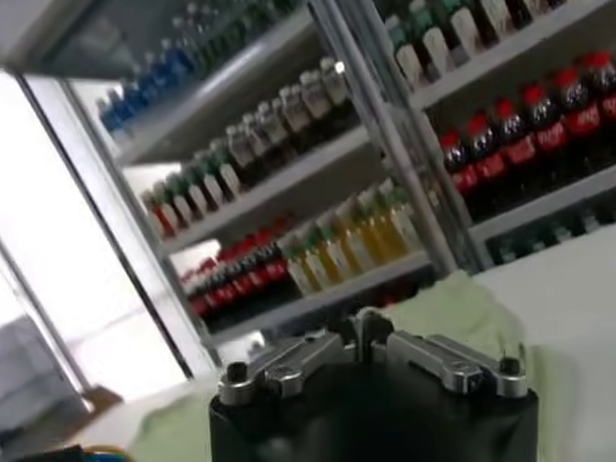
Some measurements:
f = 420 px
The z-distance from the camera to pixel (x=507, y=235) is 113 cm.
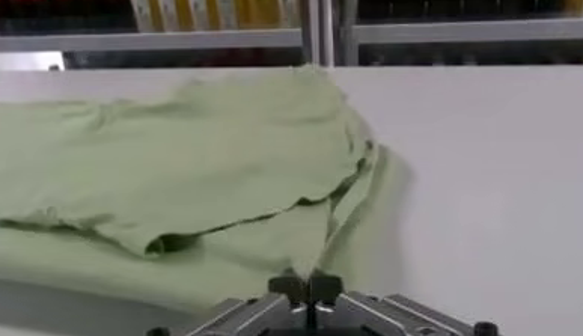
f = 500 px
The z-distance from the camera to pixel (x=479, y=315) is 26 cm.
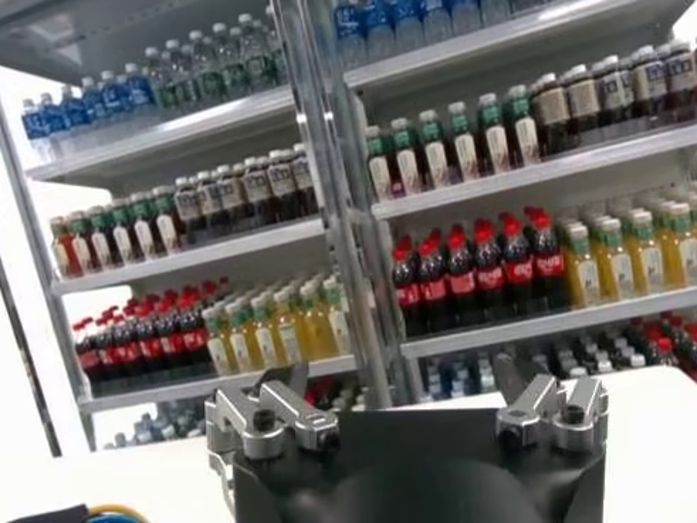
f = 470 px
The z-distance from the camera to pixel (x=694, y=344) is 103 cm.
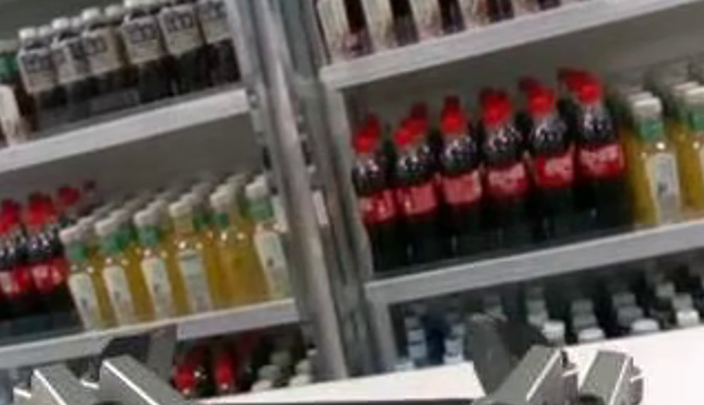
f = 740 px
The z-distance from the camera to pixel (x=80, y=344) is 130 cm.
